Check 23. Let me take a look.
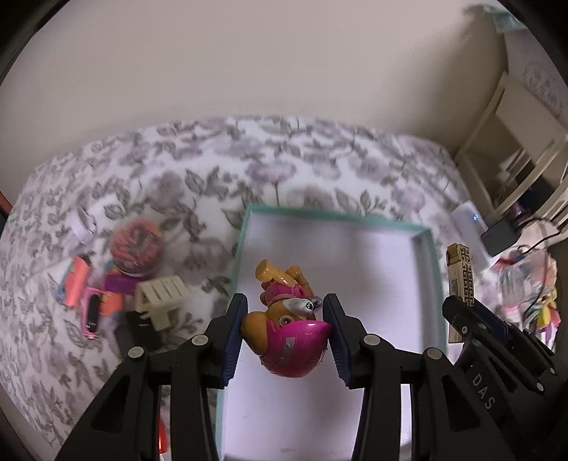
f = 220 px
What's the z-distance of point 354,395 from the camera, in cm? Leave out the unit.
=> 17
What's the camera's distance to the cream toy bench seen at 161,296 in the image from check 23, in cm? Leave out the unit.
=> 17
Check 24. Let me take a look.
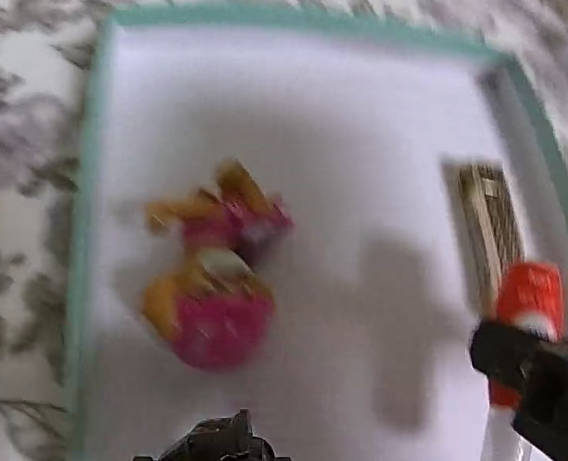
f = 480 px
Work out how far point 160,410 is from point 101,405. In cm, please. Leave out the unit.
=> 2
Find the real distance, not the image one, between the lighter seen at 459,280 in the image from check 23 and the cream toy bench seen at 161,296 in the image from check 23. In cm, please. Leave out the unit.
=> 25
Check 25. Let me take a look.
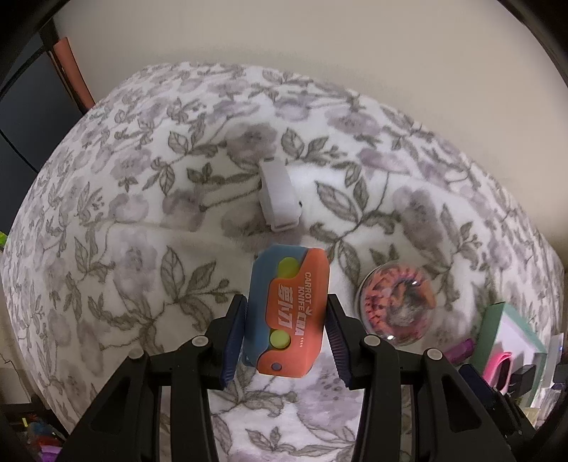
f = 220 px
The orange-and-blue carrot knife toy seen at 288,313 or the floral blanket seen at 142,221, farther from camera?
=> floral blanket
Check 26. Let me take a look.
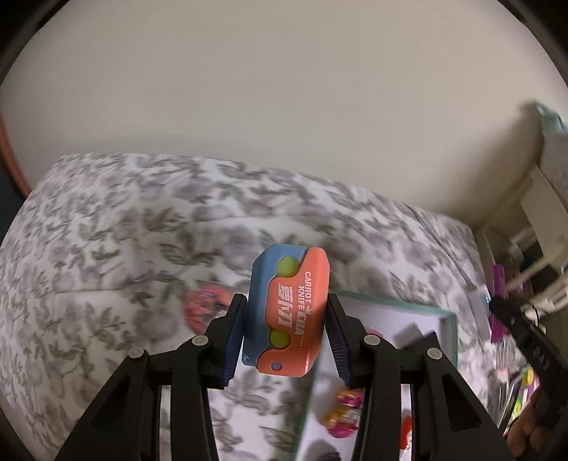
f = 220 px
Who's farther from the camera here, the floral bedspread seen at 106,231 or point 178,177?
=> point 178,177
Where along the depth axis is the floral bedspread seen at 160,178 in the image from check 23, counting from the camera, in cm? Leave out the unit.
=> 28
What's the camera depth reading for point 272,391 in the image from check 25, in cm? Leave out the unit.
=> 15
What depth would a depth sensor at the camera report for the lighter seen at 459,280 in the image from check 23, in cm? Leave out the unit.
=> 12
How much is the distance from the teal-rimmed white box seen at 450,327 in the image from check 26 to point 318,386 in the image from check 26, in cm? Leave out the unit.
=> 24
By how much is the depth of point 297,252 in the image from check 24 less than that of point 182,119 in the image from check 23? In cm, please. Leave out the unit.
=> 16
